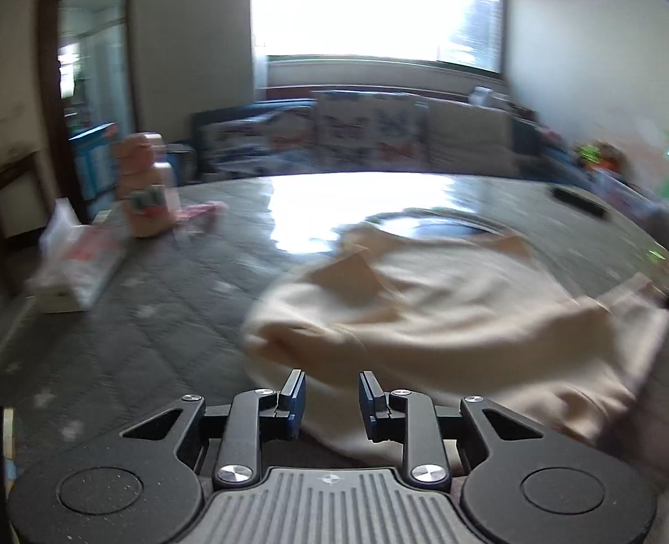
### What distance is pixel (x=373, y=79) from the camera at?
Somewhere near 2374 millimeters.

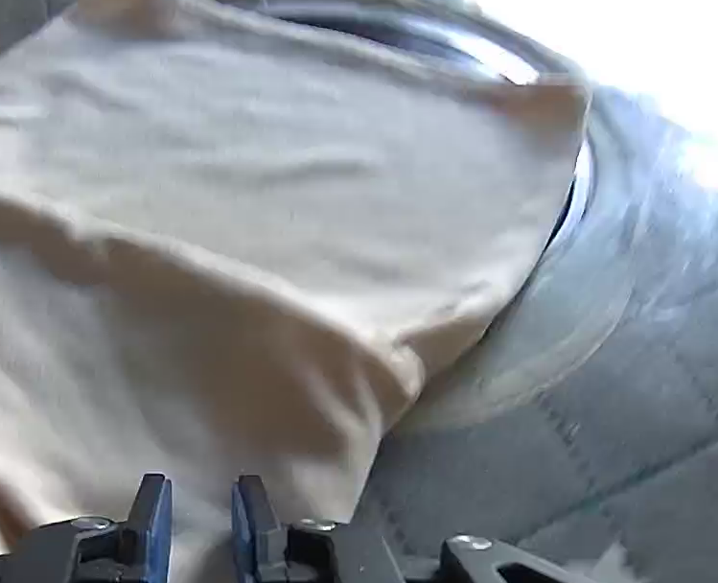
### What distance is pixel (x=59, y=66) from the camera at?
Somewhere near 345 millimeters.

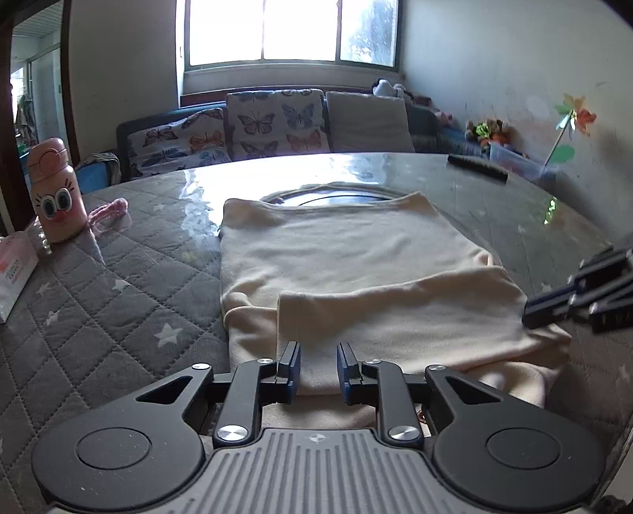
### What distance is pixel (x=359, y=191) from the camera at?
Somewhere near 451 millimeters.

